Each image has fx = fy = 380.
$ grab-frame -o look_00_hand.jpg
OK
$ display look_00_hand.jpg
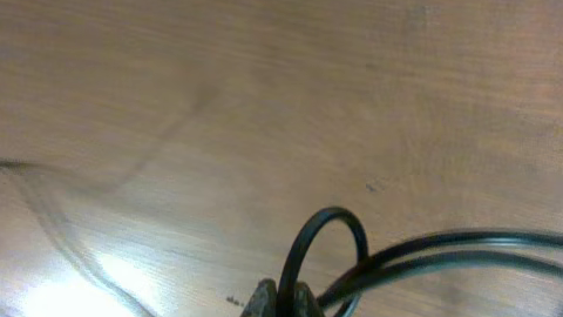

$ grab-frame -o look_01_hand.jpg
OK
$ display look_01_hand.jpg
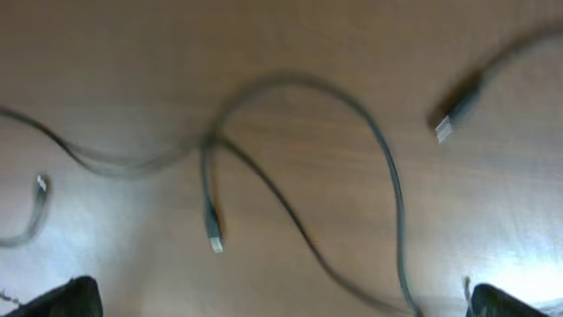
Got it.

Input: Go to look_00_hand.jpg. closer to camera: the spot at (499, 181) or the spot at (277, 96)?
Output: Should be the spot at (499, 181).
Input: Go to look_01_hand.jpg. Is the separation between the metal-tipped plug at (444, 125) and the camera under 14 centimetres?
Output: no
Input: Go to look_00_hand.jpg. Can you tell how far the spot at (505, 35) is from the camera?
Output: Approximately 23.1 centimetres.
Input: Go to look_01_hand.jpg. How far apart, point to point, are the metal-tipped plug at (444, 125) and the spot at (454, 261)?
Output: That's roughly 11.1 centimetres.
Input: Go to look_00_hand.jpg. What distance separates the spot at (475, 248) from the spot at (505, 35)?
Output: It's about 13.3 centimetres.
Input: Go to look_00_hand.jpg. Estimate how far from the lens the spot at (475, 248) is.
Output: Estimated at 23.6 centimetres.
